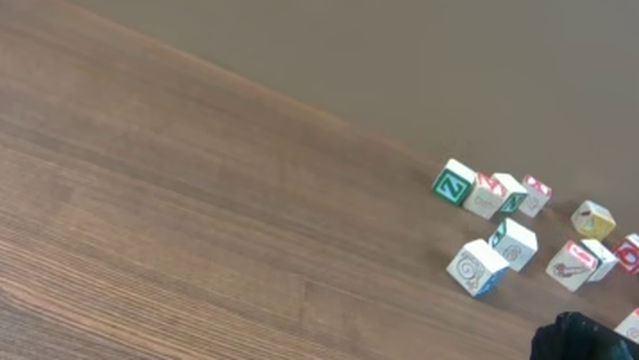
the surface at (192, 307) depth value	32.9 cm
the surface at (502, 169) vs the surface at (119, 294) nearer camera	the surface at (119, 294)
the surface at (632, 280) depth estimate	63.9 cm
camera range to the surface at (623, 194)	69.8 cm
